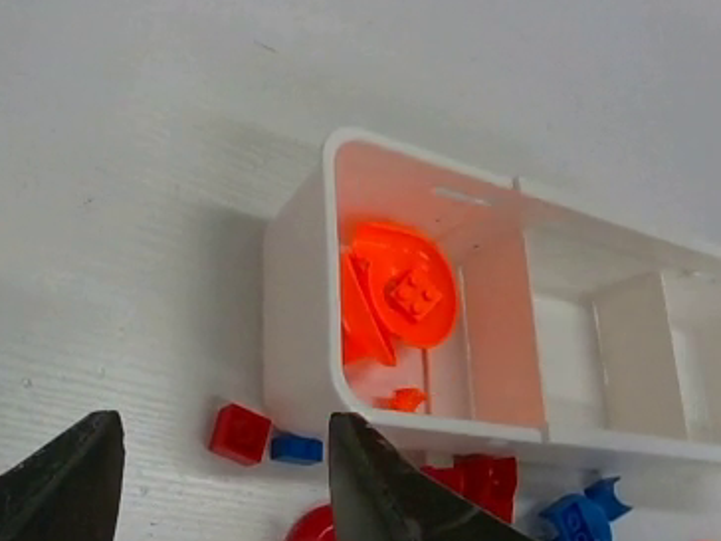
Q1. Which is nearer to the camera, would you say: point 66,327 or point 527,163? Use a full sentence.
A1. For point 66,327 versus point 527,163, closer to the camera is point 66,327.

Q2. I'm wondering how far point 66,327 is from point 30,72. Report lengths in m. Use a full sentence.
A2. Between point 30,72 and point 66,327, the distance is 0.095 meters.

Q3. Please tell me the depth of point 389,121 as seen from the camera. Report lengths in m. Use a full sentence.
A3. The photo places point 389,121 at a depth of 0.366 meters.

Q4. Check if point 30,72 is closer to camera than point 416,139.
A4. Yes.

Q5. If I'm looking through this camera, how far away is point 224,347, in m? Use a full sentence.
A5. The z-distance from the camera to point 224,347 is 0.274 meters.

